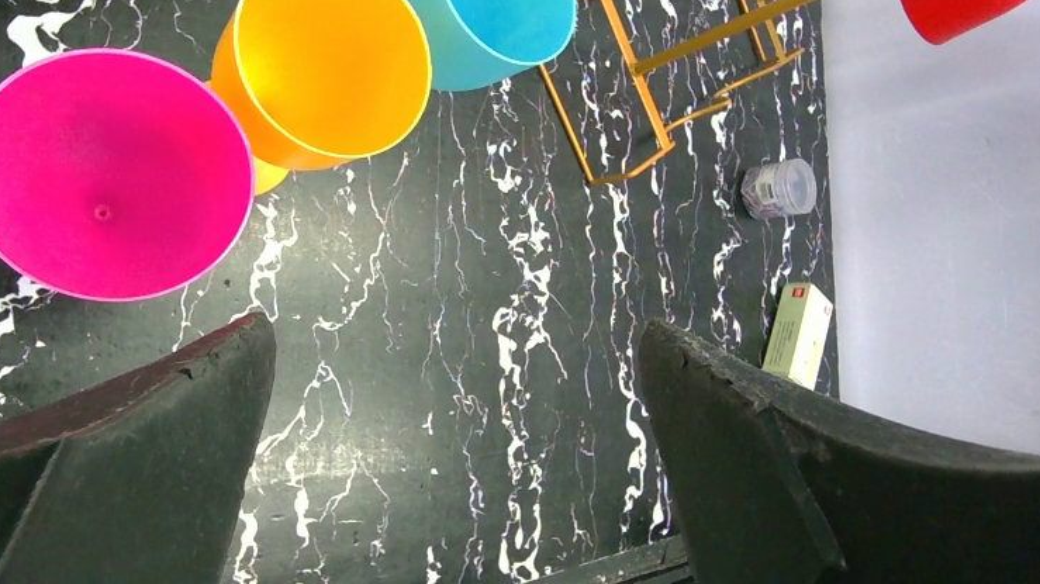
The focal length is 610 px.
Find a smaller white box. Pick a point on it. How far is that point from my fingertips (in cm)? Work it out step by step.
Where the fingertips would meet: at (455, 324), depth ~ 14.9 cm
Smaller white box: at (805, 306), depth ~ 66.6 cm
Ahead = object depth - fingertip depth = 66.6 - 14.9 = 51.7 cm
Right of the fingertips ~ 37.8 cm
Down from the fingertips ~ 4.2 cm
Straight-line distance = sqrt(ahead**2 + right**2 + down**2) = sqrt(51.7**2 + 37.8**2 + 4.2**2) = 64.2 cm
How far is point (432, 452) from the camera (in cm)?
43.9
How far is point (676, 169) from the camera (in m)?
0.612
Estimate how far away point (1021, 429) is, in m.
0.649
